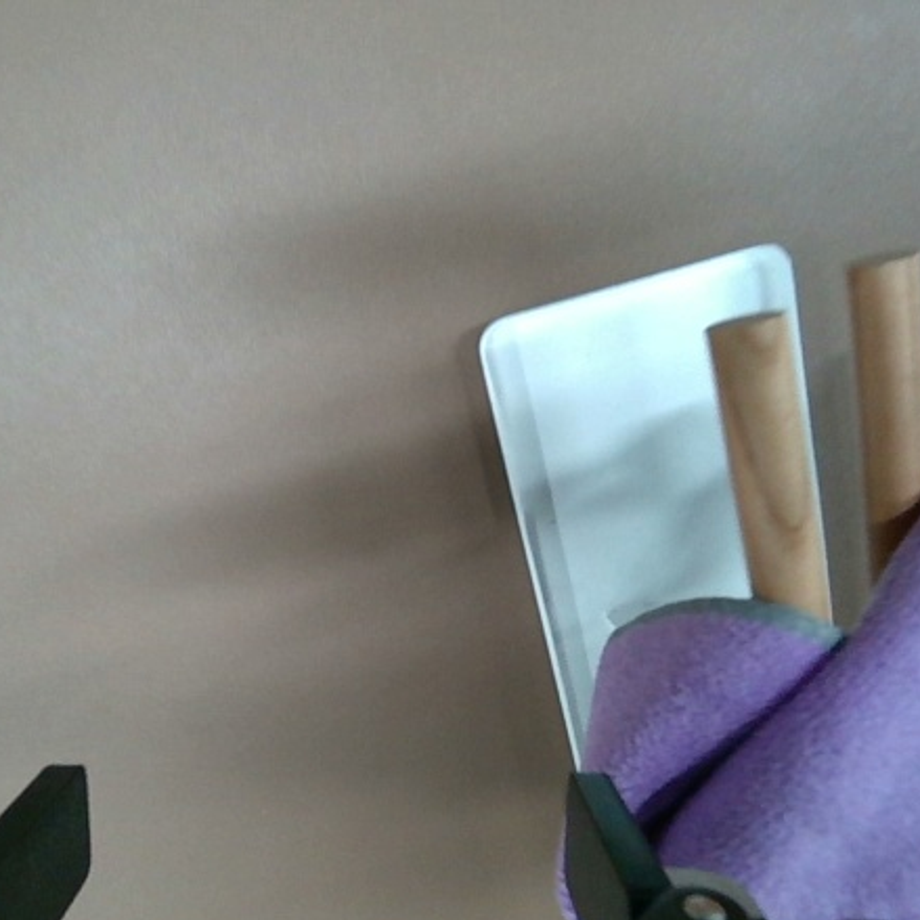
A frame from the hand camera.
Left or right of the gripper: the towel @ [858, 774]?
right
